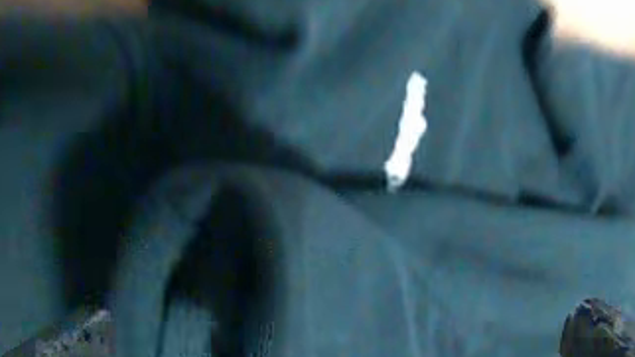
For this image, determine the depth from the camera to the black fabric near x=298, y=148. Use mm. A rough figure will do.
223 mm.
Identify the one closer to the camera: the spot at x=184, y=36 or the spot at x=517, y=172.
The spot at x=184, y=36.
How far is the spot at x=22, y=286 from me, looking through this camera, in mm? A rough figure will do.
159 mm.
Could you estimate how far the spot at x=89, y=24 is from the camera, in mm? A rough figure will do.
168 mm.
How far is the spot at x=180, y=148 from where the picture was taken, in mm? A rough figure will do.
189 mm.
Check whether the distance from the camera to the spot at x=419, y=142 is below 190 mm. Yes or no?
No.
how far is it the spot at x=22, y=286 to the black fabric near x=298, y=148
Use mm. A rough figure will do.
98 mm.
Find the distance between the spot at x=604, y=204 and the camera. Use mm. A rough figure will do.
403 mm.
